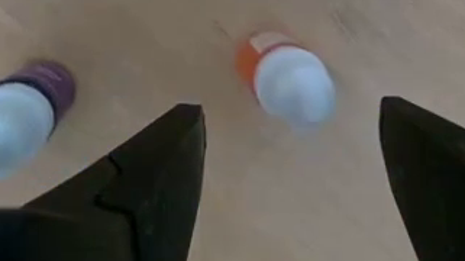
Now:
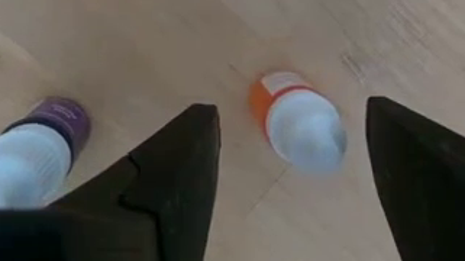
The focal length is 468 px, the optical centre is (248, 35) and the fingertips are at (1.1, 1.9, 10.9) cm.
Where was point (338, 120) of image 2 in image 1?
[328, 76]
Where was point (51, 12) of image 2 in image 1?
out of view
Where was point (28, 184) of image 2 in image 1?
[8, 143]
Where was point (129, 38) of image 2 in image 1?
out of view
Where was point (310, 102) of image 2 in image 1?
[298, 56]
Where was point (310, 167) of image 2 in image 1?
[300, 121]
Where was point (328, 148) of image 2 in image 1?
[316, 101]
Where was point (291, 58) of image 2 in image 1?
[280, 17]
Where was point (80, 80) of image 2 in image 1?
[62, 40]
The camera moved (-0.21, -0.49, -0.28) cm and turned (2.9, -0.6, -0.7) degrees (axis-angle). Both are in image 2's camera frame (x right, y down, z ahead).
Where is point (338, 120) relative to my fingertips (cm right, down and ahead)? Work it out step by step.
In image 1: (328, 76)
Lens distortion: small
With the camera's turn undone = (328, 76) rotated by (-2.9, 0.6, 0.7) degrees = (333, 101)
Disparity in y = 101 - 120 = -19 px
Pixels from centre = 101 - 35 = 66 px
Depth = (focal length * move down - pixels from centre * move ahead) / disparity = (468 * (-0.49) - 66 * (-0.28)) / (-19) = (-229.32 - (-18.48)) / (-19) = -210.84 / (-19) = 11.1 cm
Right of the camera = (x - centre x) * depth / focal length = (338 - 248) * 11.1 / 468 = 2.1 cm
Down from the camera = (y - centre y) * depth / focal length = (120 - 35) * 11.1 / 468 = 2.0 cm
Offset = (right, down, depth) - fingertips = (2.1, 2.0, 11.1) - (1.1, 1.9, 10.9) = (1.0, 0.1, 0.2) cm
Between the fingers? yes
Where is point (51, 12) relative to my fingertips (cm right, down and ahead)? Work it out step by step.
In image 1: out of view, so can't triangulate
Estimated depth ≈ 12.6 cm
Right of the camera = (x - centre x) * depth / focal length = (51 - 248) * 12.6 / 468 = -5.3 cm
Down from the camera = (y - centre y) * depth / focal length = (12 - 35) * 12.6 / 468 = -0.6 cm
Offset = (right, down, depth) - fingertips = (-5.3, -0.6, 12.6) - (1.1, 1.9, 10.9) = (-6.4, -2.5, 1.7) cm
Between the fingers? no
